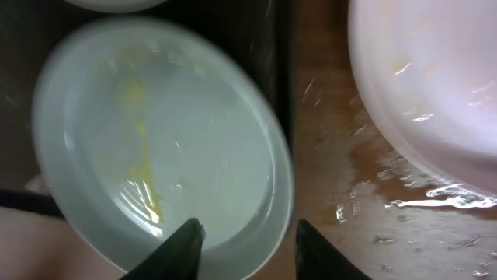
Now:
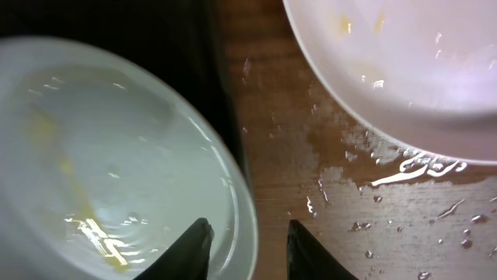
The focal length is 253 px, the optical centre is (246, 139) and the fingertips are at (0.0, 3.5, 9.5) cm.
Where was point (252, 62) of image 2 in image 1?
[314, 86]
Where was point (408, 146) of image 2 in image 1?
[437, 177]
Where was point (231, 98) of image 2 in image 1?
[293, 107]
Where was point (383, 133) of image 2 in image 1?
[417, 161]
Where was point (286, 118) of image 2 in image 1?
[333, 135]
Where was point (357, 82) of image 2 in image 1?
[399, 116]
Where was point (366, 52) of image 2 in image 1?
[411, 93]
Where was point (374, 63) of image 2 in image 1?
[419, 102]
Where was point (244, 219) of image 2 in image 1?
[279, 204]
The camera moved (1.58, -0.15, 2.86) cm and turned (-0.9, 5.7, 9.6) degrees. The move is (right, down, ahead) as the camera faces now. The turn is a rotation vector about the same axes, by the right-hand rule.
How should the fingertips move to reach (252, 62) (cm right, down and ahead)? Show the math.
Same point in image 1: (314, 86)
Lens distortion: small
With the camera's turn undone = (314, 86) rotated by (0.9, -5.7, -9.6) degrees = (278, 75)
Shift in x = 278 - 252 = 26 px
Pixels from centre = 278 - 246 = 32 px
Depth = (focal length × move right - pixels from centre × move ahead) / shift = (253 × 1.58 - 32 × 2.86) / 26 = (399.74 - 91.52) / 26 = 308.22 / 26 = 11.9 cm
Right of the camera = (x - centre x) × depth / focal length = (252 - 246) × 11.9 / 253 = 0.3 cm
Down from the camera = (y - centre y) × depth / focal length = (62 - 139) × 11.9 / 253 = -3.6 cm
Offset = (right, down, depth) - fingertips = (0.3, -3.6, 11.9) - (0.0, 3.5, 9.5) = (0.3, -7.1, 2.4) cm
Between the fingers? no
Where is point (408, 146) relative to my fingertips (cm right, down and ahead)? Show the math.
Same point in image 1: (437, 177)
Lens distortion: small
With the camera's turn undone = (437, 177) rotated by (0.9, -5.7, -9.6) degrees = (403, 142)
Shift in x = 403 - 408 = -5 px, too small to triangulate
Depth by eye ≈ 11.0 cm
Right of the camera ≈ 7.2 cm
Down from the camera ≈ 0.3 cm
Offset = (right, down, depth) - fingertips = (7.2, 0.3, 11.0) - (0.0, 3.5, 9.5) = (7.2, -3.2, 1.5) cm
Between the fingers? no
